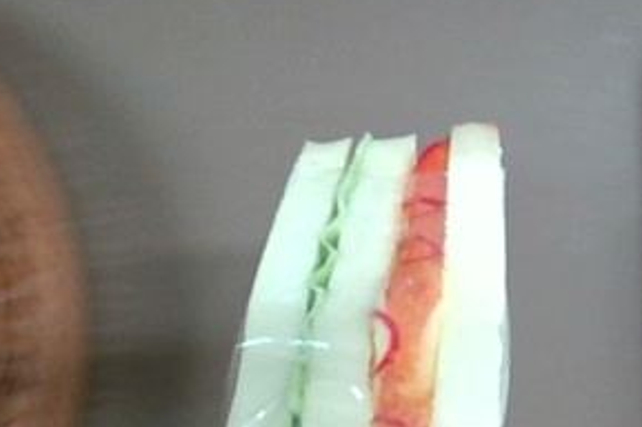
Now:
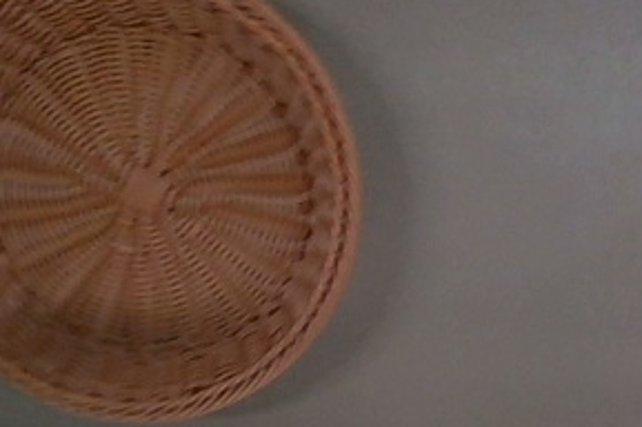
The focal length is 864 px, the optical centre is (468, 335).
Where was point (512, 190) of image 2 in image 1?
hidden
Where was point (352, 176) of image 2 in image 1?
[54, 258]
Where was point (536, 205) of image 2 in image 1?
hidden
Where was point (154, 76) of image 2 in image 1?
out of view
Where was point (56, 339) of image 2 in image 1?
out of view
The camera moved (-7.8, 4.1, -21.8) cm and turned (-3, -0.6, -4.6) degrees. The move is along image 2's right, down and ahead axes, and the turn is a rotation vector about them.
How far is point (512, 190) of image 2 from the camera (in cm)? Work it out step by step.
In image 1: hidden, so can't triangulate
Depth by eye ~ 60.7 cm
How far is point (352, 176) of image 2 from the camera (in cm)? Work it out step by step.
In image 1: (54, 258)
Lens distortion: small
Corrected for the turn = (54, 258) rotated by (3, 0.6, 4.6) degrees = (72, 180)
Disparity in x = 72 - 352 = -280 px
Pixels from centre = 72 - 468 = -396 px
Depth = (focal length * move right - pixels from centre * move ahead) / disparity = (864 * (-7.8) - (-396) * (-21.8)) / (-280) = (-6739.2 - 8632.8) / (-280) = -15372 / (-280) = 54.9 cm
